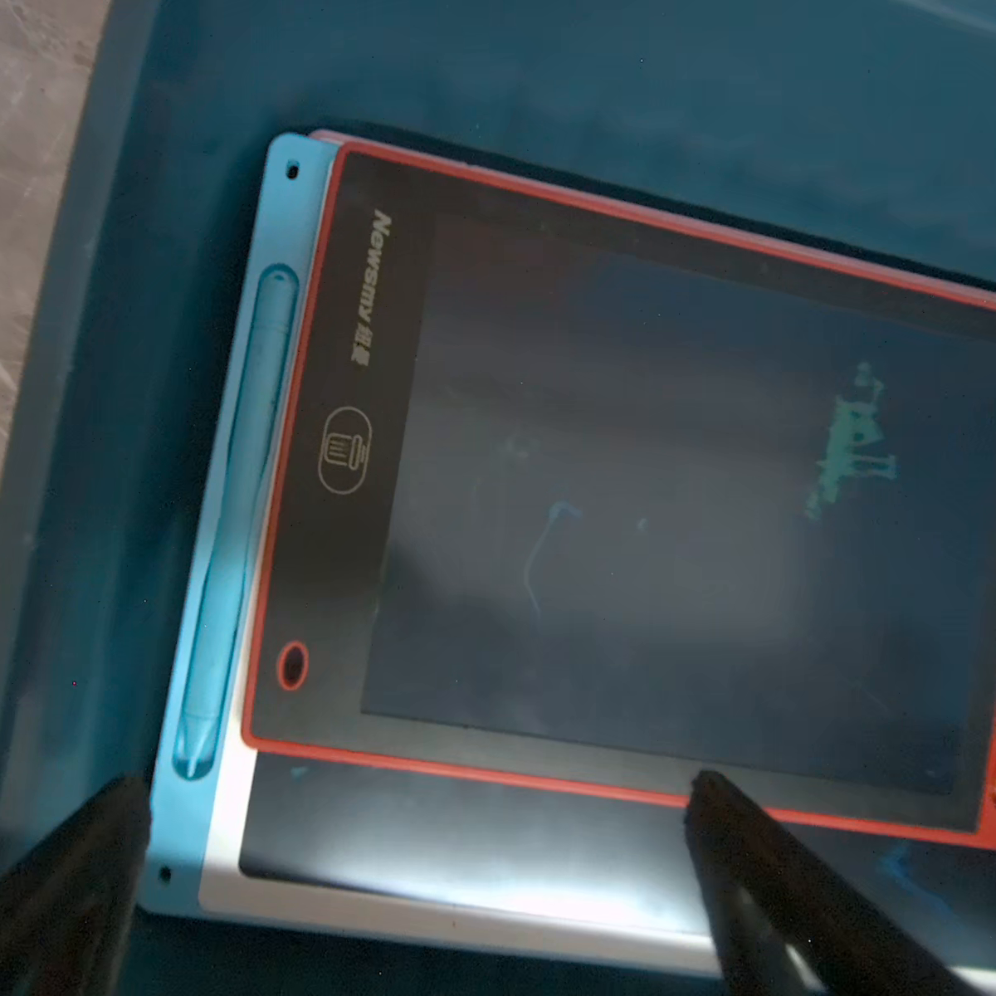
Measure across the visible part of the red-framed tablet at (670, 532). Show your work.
Real size: about 14.9 cm
Edge pixels: (630, 799), (716, 226)
Size in the image = sqrt((716 - 630)^2 + (799 - 226)^2) = 579 px
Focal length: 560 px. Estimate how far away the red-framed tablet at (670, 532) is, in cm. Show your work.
Distance = focal length * real size / size in the image = 560 * 14.9 / 579 = 14.4 cm
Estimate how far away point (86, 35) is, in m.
0.160
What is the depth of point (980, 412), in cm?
16.2
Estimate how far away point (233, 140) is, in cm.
13.7
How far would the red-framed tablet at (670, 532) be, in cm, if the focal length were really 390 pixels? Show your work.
Distance = focal length * real size / size in the image = 390 * 14.9 / 579 = 10.0 cm
